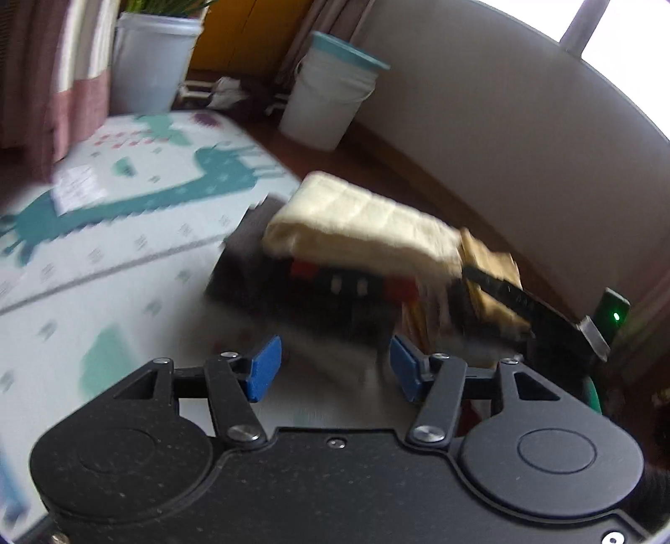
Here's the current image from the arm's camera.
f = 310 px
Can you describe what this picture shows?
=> A black gripper with blue fingertips faces a pile of folded fabric on a patterned mat, with white buckets and curtains in the background.
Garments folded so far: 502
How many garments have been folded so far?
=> So far, 502 garments have been folded.
Straight-line distance, the surface at (228, 72) to the folded cream quilted garment at (360, 228)?
=> Somewhere around 1393 millimetres.
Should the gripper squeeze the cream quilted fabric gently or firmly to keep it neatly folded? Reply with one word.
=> Gently
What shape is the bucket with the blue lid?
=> Round, slightly tapered cylinder
Tell me the distance from the viewpoint to the surface at (363, 363).
=> Depth: 526 millimetres.
Are the camera and the surface at (161, 165) more than 1500 millimetres apart? (yes/no)
=> no
Say which is nearer to the lens: the folded cream quilted garment at (360, 228) or the surface at (248, 204).
=> The folded cream quilted garment at (360, 228) sits closer.
